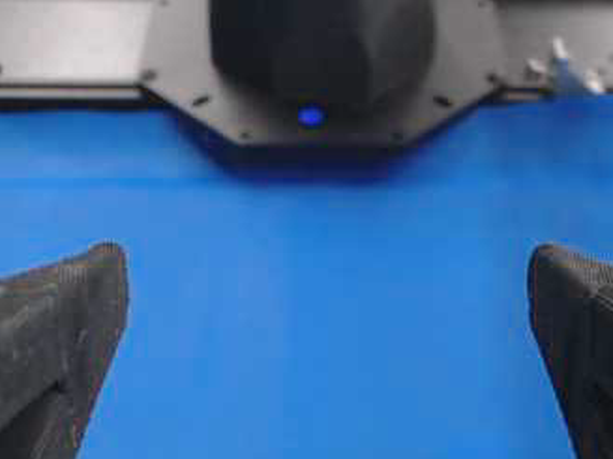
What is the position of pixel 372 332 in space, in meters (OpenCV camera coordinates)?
(0.029, 0.046, 0.533)

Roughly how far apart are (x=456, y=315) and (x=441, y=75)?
0.525 ft

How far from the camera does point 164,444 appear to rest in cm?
48.6

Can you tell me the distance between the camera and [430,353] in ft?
1.719

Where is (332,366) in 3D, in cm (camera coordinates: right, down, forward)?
(1.1, 5.9, 51.8)

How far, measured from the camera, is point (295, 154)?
614 mm

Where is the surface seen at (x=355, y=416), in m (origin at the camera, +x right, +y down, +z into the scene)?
(0.020, 0.078, 0.496)

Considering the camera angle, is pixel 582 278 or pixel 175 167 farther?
pixel 175 167

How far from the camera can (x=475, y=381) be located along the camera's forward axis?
511 mm

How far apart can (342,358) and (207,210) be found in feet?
0.388

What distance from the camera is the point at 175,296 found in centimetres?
55.0

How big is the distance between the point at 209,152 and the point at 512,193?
0.519ft

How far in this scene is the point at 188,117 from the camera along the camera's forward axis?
0.619m

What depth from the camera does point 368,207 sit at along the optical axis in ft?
1.963

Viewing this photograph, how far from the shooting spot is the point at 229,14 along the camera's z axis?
2.037 ft

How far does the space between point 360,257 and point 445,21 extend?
184 mm

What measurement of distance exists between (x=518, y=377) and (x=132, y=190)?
220 millimetres

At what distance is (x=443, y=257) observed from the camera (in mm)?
570

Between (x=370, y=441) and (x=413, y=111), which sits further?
(x=413, y=111)

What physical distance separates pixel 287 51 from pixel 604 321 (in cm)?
49.2

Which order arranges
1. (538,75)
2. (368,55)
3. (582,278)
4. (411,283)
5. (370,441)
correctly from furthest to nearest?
(538,75) > (368,55) > (411,283) > (370,441) > (582,278)

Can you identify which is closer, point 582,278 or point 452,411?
point 582,278

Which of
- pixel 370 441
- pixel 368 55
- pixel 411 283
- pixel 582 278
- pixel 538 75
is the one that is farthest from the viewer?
pixel 538 75
